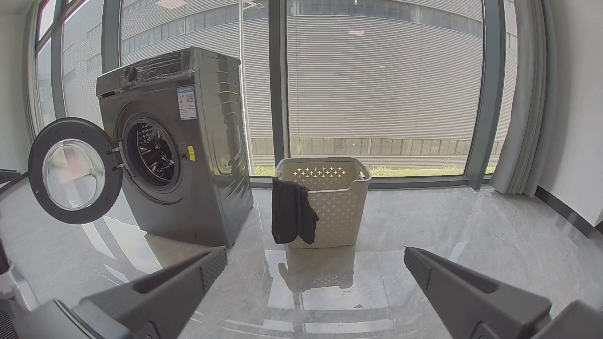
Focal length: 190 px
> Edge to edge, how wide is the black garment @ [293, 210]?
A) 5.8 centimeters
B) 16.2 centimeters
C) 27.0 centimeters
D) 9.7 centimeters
B
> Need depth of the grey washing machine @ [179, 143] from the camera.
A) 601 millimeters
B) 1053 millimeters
A
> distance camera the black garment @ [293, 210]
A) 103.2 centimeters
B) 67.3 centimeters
B
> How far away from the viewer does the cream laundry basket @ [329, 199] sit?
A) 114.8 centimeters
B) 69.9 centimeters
B
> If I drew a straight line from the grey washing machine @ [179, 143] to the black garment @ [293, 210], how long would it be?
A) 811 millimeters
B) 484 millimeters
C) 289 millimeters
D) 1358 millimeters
B
